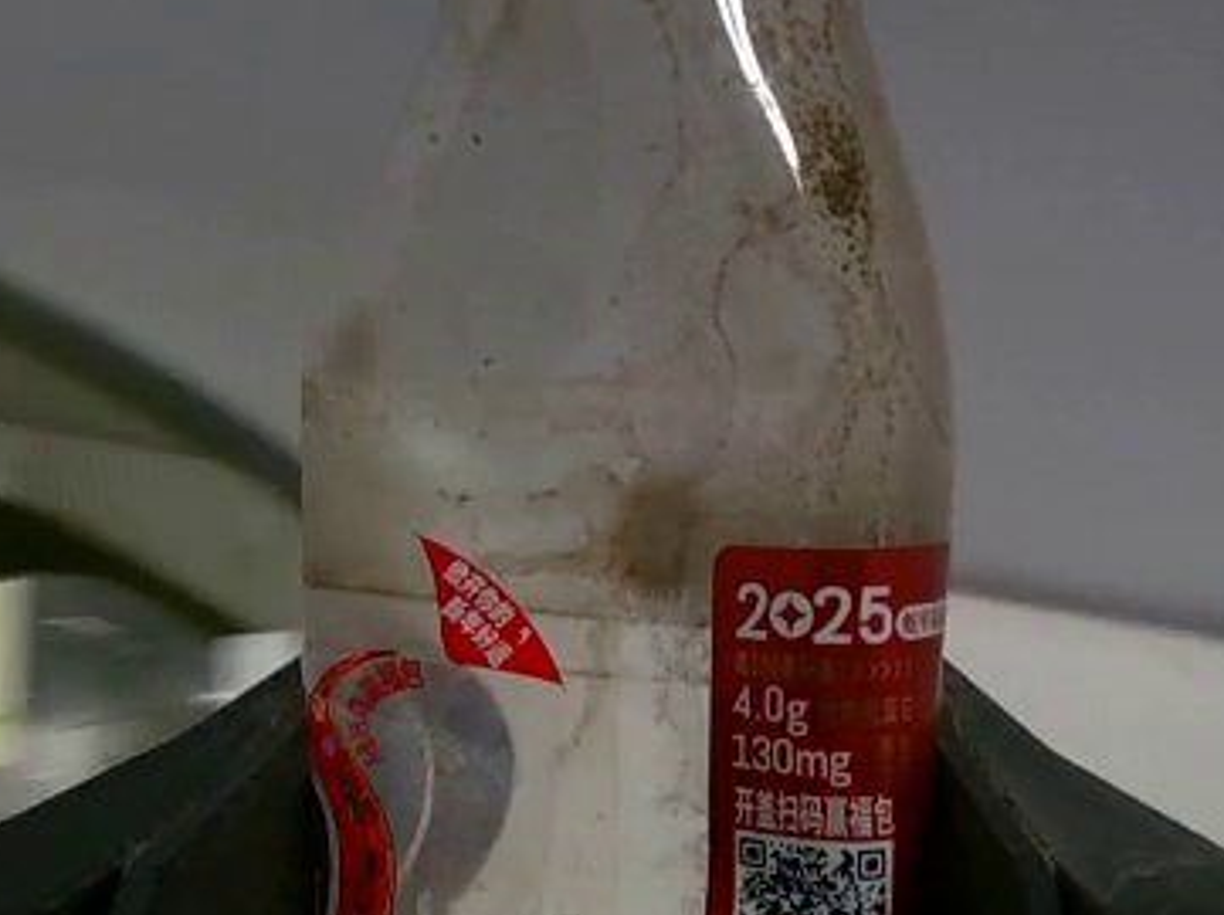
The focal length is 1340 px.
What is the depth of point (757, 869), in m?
0.094
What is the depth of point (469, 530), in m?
0.094
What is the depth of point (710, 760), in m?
0.094
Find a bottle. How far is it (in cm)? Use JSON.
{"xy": [632, 415], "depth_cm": 9.3}
